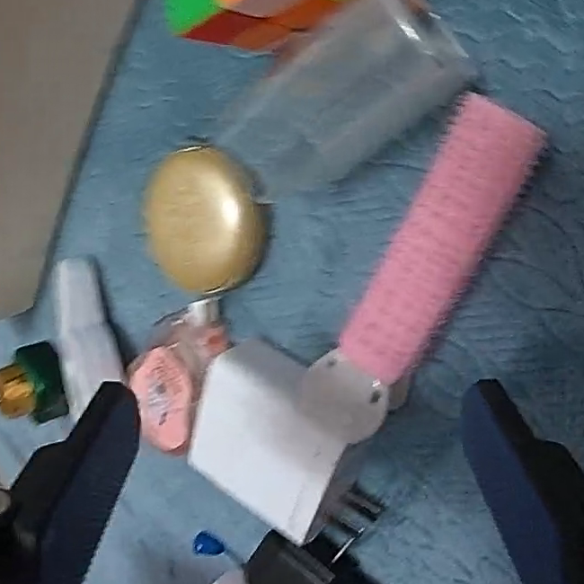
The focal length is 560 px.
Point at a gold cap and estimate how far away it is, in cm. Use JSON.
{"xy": [204, 219], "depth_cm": 18.5}
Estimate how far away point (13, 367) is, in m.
0.278
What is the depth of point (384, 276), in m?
0.141
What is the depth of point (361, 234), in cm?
16.7
